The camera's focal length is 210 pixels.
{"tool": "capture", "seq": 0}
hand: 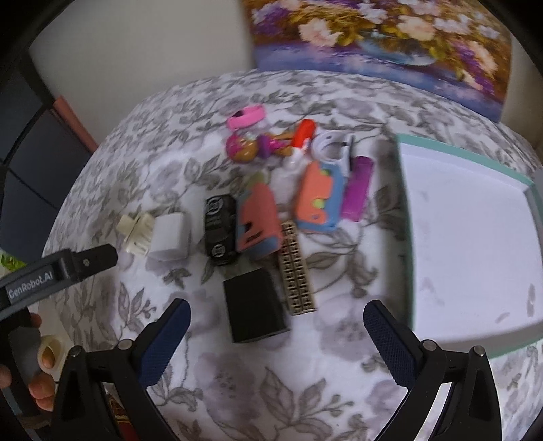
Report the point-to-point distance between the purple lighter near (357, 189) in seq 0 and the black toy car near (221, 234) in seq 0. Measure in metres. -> 0.134m.
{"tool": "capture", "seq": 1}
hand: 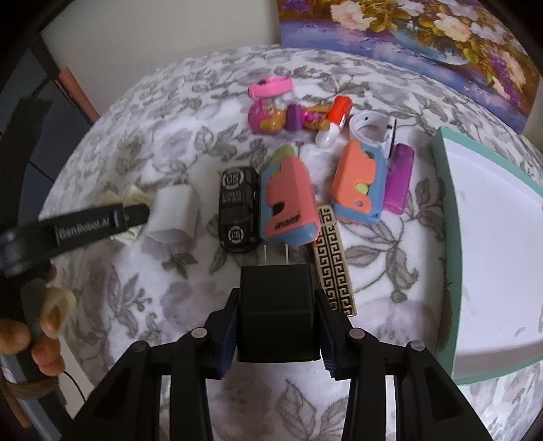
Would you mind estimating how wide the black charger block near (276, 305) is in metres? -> 0.037m.
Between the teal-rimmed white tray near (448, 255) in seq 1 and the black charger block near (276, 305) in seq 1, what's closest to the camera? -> The black charger block.
